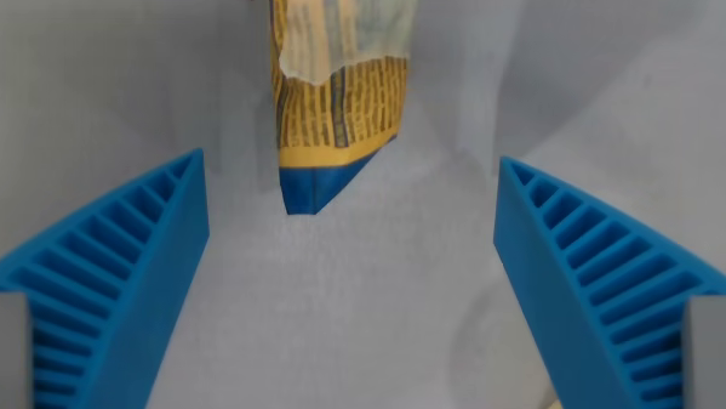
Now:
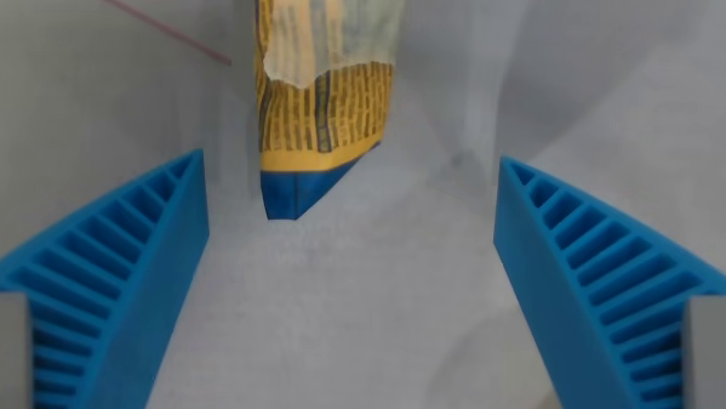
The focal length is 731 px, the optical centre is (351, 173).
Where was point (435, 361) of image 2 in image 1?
[461, 307]
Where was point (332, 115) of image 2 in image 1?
moved
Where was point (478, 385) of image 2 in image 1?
[504, 333]
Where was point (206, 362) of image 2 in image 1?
[230, 309]
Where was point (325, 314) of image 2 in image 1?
[349, 260]
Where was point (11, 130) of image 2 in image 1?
[31, 69]
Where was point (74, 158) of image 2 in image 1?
[95, 98]
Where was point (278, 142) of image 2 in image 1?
moved
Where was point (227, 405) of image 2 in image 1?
[251, 354]
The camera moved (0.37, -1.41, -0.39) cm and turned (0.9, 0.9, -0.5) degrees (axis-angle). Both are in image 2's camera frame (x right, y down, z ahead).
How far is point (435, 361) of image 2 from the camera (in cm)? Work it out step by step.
Same point in image 1: (461, 307)
Lens distortion: small
Without the rotation = (461, 307) rotated by (-0.9, -0.9, 0.5) degrees = (448, 319)
Parallax in y = 319 - 361 = -42 px
Pixels from centre = 319 - 173 = 146 px
Depth = (focal length * move down - pixels from centre * move ahead) / parallax = (731 * (-1.41) - 146 * (-0.39)) / (-42) = (-1030.71 - (-56.94)) / (-42) = -973.77 / (-42) = 23.2 cm
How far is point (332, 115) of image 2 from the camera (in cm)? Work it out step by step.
Same point in image 1: it moved, so can't triangulate
Depth by eye ≈ 15.2 cm
